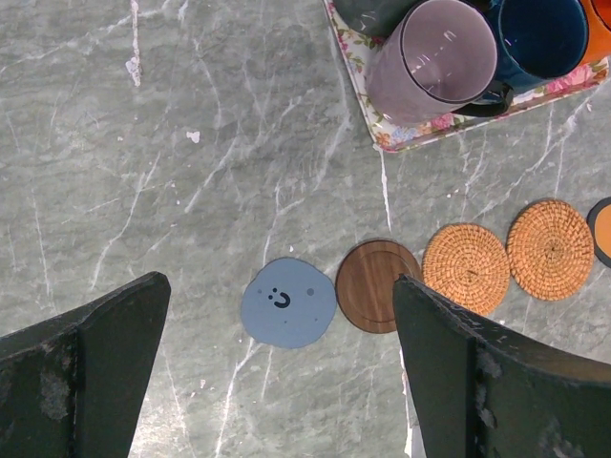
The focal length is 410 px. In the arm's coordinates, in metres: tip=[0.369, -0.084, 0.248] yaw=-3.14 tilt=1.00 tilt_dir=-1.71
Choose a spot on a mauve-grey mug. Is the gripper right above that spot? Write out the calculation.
Mauve-grey mug: pixel (431, 71)
Where the gripper would land: (232, 273)
Error right in the picture ≈ 0.177 m
Error up in the picture ≈ 0.192 m
Picture right, in the arm's axes = (cos(yaw), sin(yaw)) = (cos(-3.14), sin(-3.14)) = (-1.000, -0.002)
Picture up, in the arm's axes = (-sin(yaw), cos(yaw)) = (0.002, -1.000)
Move = error right * picture right + error up * picture up = 0.177 * (-1.000, -0.002) + 0.192 * (0.002, -1.000) = (-0.177, -0.192) m
Goal = tip + move = (0.369, -0.084) + (-0.177, -0.192) = (0.192, -0.276) m
Length of the move = sqrt((-0.177)^2 + (-0.192)^2) = 0.261 m
Lined up (within 0.02 m)? 0.261 >= 0.02, so no
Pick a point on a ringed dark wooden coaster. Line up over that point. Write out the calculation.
Ringed dark wooden coaster: pixel (378, 260)
Where the gripper would land: (232, 273)
Error right in the picture ≈ 0.138 m
Error up in the picture ≈ 0.015 m
Picture right, in the arm's axes = (cos(yaw), sin(yaw)) = (cos(-3.14), sin(-3.14)) = (-1.000, -0.002)
Picture up, in the arm's axes = (-sin(yaw), cos(yaw)) = (0.002, -1.000)
Move = error right * picture right + error up * picture up = 0.138 * (-1.000, -0.002) + 0.015 * (0.002, -1.000) = (-0.138, -0.015) m
Goal = tip + move = (0.369, -0.084) + (-0.138, -0.015) = (0.231, -0.099) m
Length of the move = sqrt((-0.138)^2 + (-0.015)^2) = 0.139 m
Lined up already (within 0.02 m)? 0.139 >= 0.02, so no
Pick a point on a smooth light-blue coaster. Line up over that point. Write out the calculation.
Smooth light-blue coaster: pixel (288, 304)
Where the gripper would land: (232, 273)
Error right in the picture ≈ 0.052 m
Error up in the picture ≈ -0.028 m
Picture right, in the arm's axes = (cos(yaw), sin(yaw)) = (cos(-3.14), sin(-3.14)) = (-1.000, -0.002)
Picture up, in the arm's axes = (-sin(yaw), cos(yaw)) = (0.002, -1.000)
Move = error right * picture right + error up * picture up = 0.052 * (-1.000, -0.002) + (-0.028) * (0.002, -1.000) = (-0.052, 0.028) m
Goal = tip + move = (0.369, -0.084) + (-0.052, 0.028) = (0.317, -0.056) m
Length of the move = sqrt((-0.052)^2 + 0.028^2) = 0.059 m
Lined up already (within 0.02 m)? 0.059 >= 0.02, so no
